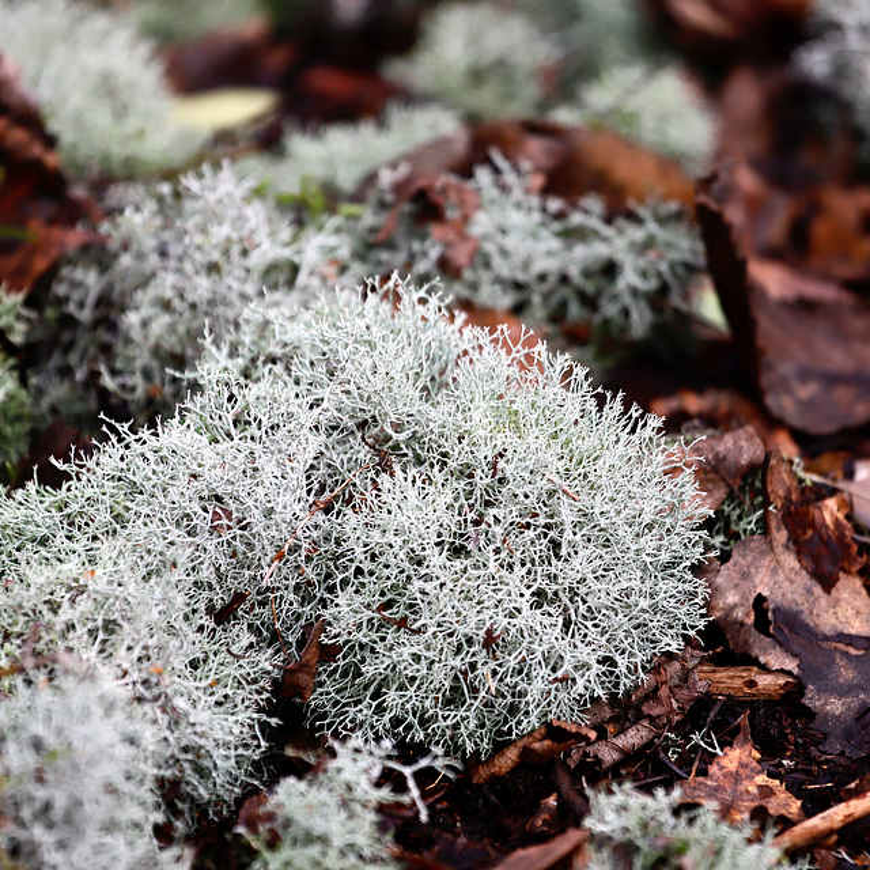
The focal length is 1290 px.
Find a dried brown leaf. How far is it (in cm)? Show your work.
Location: (741, 785)
Endpoints: (689, 779), (802, 812)
Size in pixels = sqrt((802 - 689)^2 + (812 - 779)^2) = 118 px
Physical size ≈ 1.6 cm
Distance from the camera = focal length * physical size / size in pixels = 1290 * 1.6 / 118 = 17.5 cm
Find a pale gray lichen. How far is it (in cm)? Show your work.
Location: (476, 528)
Endpoints: (321, 311), (590, 699)
Size in pixels = sqrt((590 - 321)^2 + (699 - 311)^2) = 472 px
Physical size ≈ 6.5 cm
Distance from the camera = focal length * physical size / size in pixels = 1290 * 6.5 / 472 = 17.8 cm
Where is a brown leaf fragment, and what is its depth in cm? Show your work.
Location: (551, 162)
Endpoints: (369, 178), (692, 181)
Size in pixels = sqrt((692 - 369)^2 + (181 - 178)^2) = 323 px
Physical size ≈ 6.6 cm
Distance from the camera = focal length * physical size / size in pixels = 1290 * 6.6 / 323 = 26.4 cm
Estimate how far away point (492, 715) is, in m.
0.174
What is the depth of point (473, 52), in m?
0.346
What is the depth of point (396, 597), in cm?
17.6
